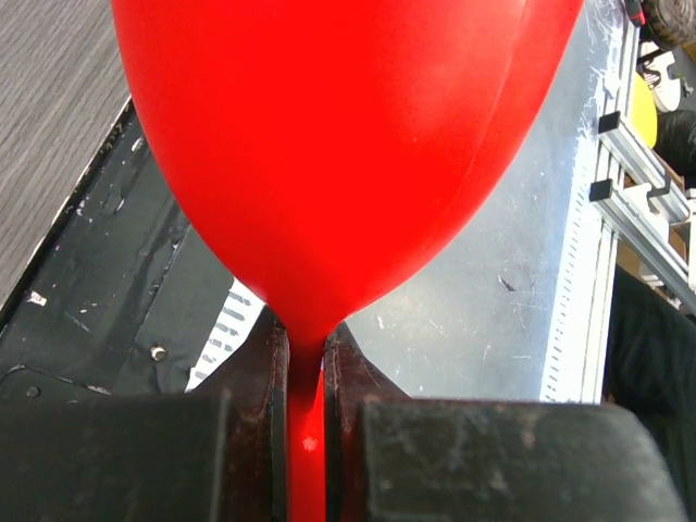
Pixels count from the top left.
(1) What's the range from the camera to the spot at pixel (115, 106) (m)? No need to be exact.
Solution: 0.28 m
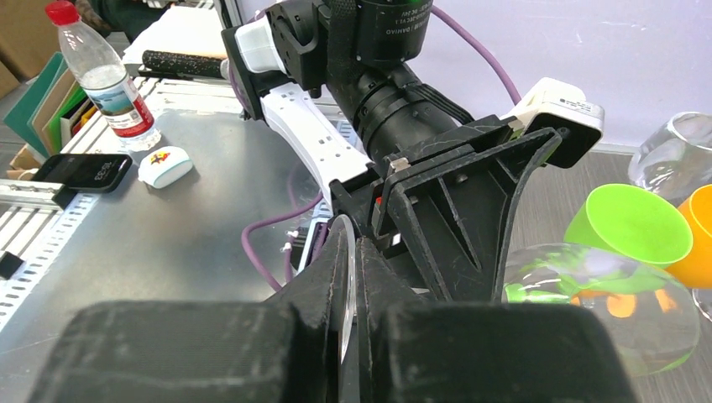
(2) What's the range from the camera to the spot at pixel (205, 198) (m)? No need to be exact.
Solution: 0.55 m
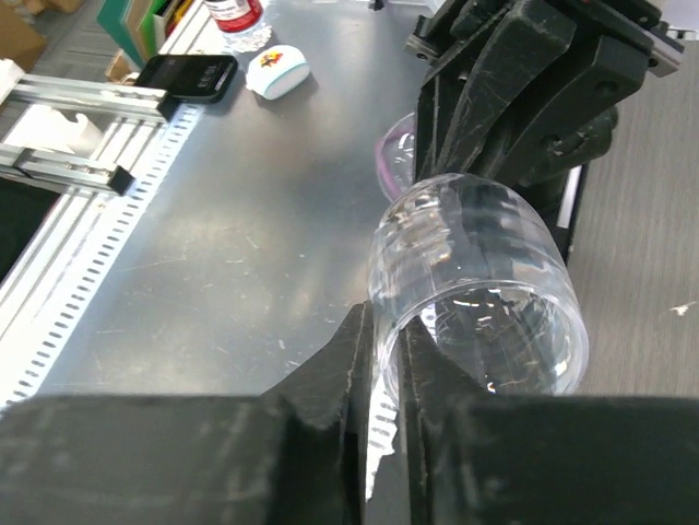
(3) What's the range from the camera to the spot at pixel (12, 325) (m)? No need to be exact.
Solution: 0.56 m
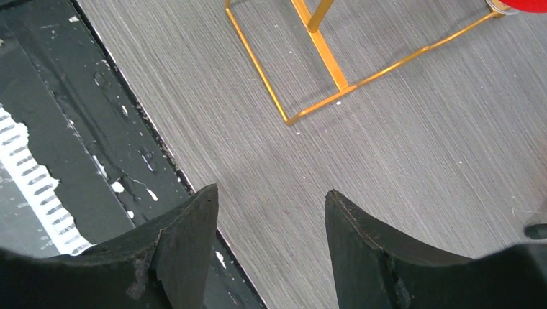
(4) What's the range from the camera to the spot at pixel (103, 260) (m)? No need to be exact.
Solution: 0.06 m
